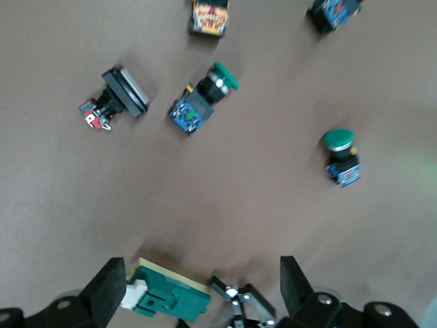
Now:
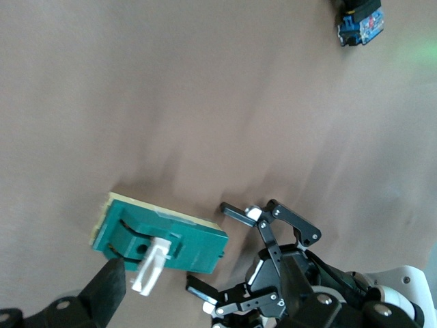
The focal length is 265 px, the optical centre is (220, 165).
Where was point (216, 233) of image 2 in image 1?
[202, 297]
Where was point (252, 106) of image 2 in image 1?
[248, 215]
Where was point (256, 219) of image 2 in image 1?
[232, 296]
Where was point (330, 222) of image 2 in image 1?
hidden
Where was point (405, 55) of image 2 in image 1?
[389, 186]
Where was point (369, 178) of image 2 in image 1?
[343, 272]
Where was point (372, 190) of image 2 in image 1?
[344, 282]
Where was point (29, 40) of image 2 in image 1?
[115, 173]
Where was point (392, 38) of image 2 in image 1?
[377, 174]
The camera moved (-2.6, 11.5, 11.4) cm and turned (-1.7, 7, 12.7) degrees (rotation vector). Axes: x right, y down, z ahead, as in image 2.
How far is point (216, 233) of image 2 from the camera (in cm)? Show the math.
Match in image 1: (202, 297)
Lens distortion: small
Corrected for the turn = (202, 297) rotated by (1.7, -7, -12.7) degrees = (199, 293)
Shift in y = 293 - 233 = 60 px
Pixels from centre = 293 - 165 = 128 px
Depth = (focal length * move down - pixels from centre * move ahead) / shift = (265 * 11.5 - 128 * 11.4) / 60 = (3047.5 - 1459.2) / 60 = 1588.3 / 60 = 26.5 cm
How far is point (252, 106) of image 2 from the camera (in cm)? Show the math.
Match in image 1: (248, 215)
Lens distortion: small
Corrected for the turn = (248, 215) rotated by (1.7, -7, -12.7) degrees = (225, 203)
Shift in y = 203 - 106 = 97 px
Pixels from centre = 203 - 165 = 38 px
Depth = (focal length * move down - pixels from centre * move ahead) / shift = (265 * 11.5 - 38 * 11.4) / 97 = (3047.5 - 433.2) / 97 = 2614.3 / 97 = 27.0 cm
